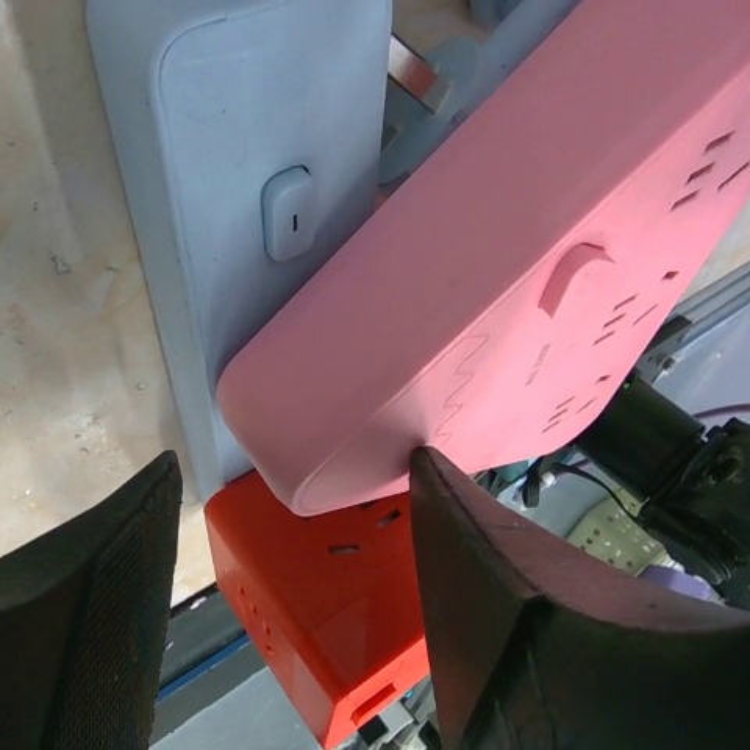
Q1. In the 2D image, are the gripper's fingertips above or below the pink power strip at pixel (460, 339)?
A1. Below

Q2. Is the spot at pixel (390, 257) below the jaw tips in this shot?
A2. No

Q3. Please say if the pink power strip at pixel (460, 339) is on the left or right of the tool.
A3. Right

